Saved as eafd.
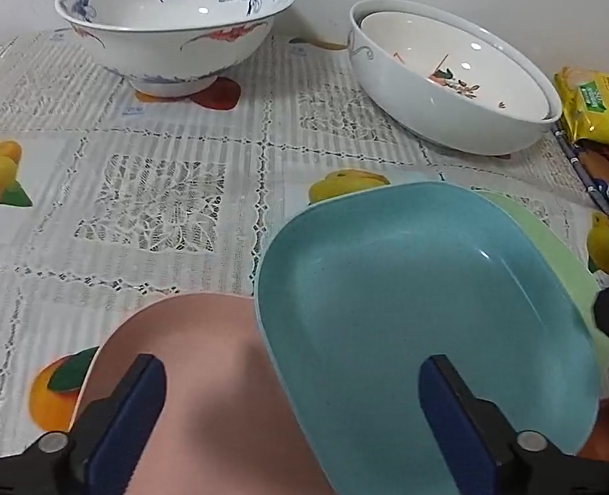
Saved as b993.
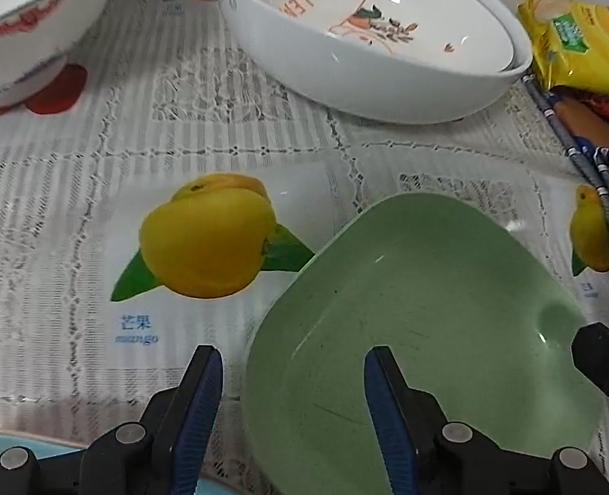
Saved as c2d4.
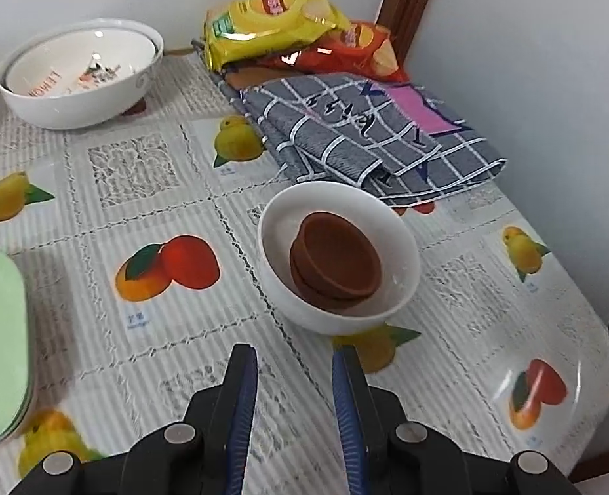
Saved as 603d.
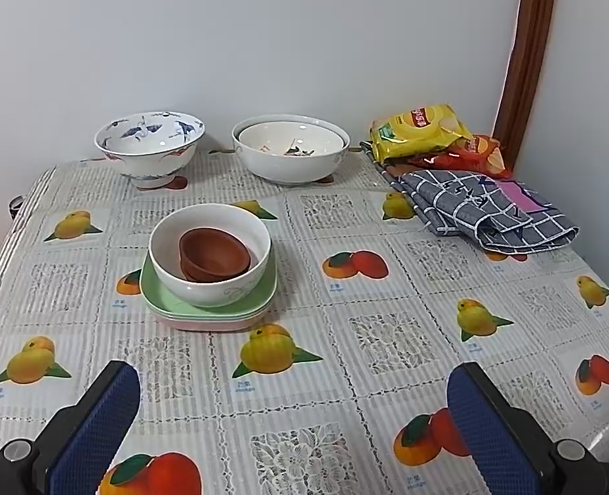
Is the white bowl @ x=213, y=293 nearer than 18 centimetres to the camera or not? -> no
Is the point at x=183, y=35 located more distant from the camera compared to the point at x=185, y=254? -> yes
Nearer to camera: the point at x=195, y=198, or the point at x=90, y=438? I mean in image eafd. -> the point at x=90, y=438
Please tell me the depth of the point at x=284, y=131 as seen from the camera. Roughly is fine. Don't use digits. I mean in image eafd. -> twenty-eight centimetres
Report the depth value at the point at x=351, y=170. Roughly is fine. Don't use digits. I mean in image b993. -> twenty centimetres
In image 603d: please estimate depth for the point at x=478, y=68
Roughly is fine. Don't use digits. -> seventy-eight centimetres
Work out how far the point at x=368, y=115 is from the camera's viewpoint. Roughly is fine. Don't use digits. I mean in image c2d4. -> forty-five centimetres
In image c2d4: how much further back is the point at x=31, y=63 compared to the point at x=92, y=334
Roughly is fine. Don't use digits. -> eleven centimetres
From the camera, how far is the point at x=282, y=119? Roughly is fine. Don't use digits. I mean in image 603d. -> seventy-three centimetres
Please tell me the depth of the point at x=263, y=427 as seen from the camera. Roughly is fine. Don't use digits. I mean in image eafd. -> sixteen centimetres
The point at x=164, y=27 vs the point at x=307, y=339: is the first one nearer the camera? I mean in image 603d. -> no
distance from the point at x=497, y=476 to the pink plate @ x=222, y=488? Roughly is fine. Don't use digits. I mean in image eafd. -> twelve centimetres
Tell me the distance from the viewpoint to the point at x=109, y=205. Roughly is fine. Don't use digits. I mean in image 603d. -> fifty-six centimetres
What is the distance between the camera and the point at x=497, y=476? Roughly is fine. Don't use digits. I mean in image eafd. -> six centimetres
